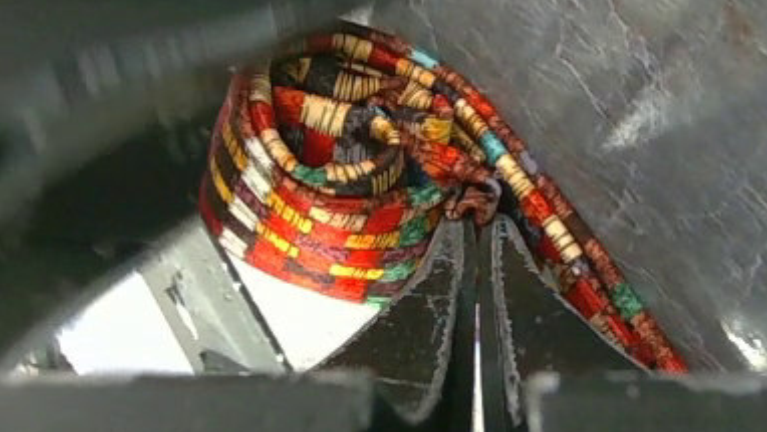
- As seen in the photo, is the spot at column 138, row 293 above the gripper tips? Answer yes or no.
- No.
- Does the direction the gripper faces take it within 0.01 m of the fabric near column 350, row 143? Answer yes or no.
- No.
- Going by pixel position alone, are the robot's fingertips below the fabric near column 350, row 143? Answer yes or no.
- Yes.
